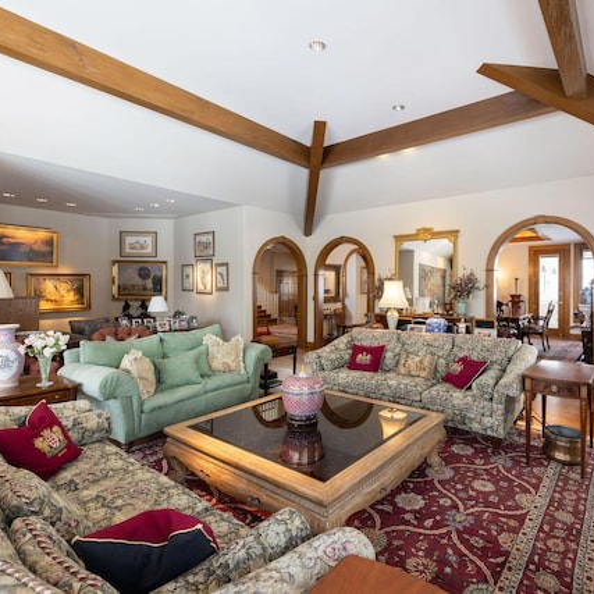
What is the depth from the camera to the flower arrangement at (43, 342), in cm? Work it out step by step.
Edge pixels: (22, 344), (67, 344)
True span across the view: about 34.2 cm
Span in pixels = 67 - 22 = 45 px
Focal length: about 390 px
Depth = focal length * true span / span in pixels = 390 * 34.2 / 45 = 296.4 cm
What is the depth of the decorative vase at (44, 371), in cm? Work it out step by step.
Edge pixels: (44, 355), (44, 387)
True span across the view: about 24.3 cm
Span in pixels = 387 - 355 = 32 px
Depth = focal length * true span / span in pixels = 390 * 24.3 / 32 = 296.2 cm
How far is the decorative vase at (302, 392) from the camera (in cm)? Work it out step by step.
Edge pixels: (302, 371), (302, 419)
True span across the view: about 31.5 cm
Span in pixels = 419 - 371 = 48 px
Depth = focal length * true span / span in pixels = 390 * 31.5 / 48 = 255.9 cm
